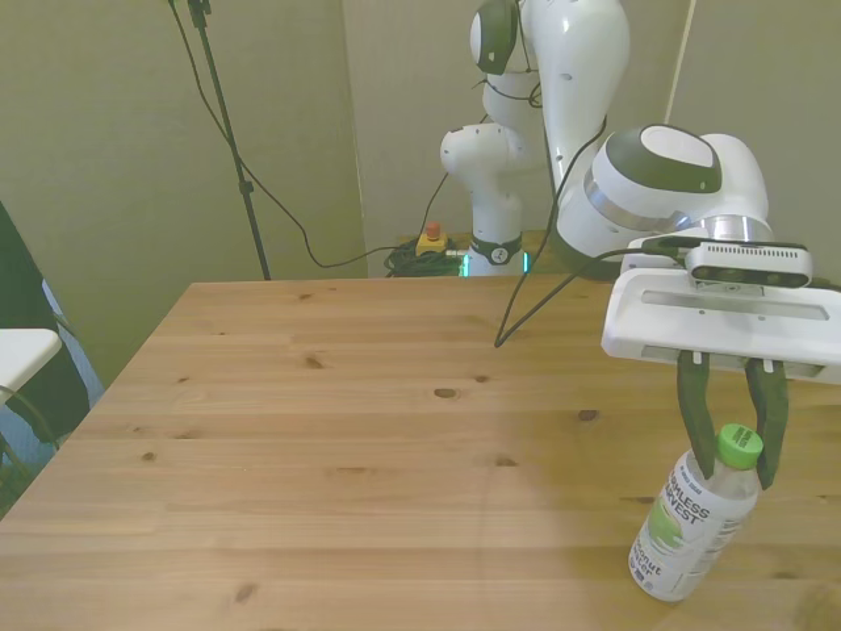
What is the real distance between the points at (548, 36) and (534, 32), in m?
0.038
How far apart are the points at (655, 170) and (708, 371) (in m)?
0.179
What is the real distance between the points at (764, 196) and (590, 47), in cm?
25.0
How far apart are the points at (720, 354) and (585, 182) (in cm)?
20.4
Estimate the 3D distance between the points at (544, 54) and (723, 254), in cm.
32.7
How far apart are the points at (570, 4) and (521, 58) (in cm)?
17.0
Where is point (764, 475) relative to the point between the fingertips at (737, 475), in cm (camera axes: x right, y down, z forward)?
1.4, -0.2, -0.7
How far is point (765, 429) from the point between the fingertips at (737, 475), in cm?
4.0
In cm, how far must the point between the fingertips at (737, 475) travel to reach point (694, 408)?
5.3
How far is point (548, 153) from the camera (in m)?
0.634
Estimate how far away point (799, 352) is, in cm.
39.6
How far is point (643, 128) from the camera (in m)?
0.473
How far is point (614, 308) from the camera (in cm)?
44.4
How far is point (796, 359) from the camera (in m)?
0.396
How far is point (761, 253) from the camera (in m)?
0.428
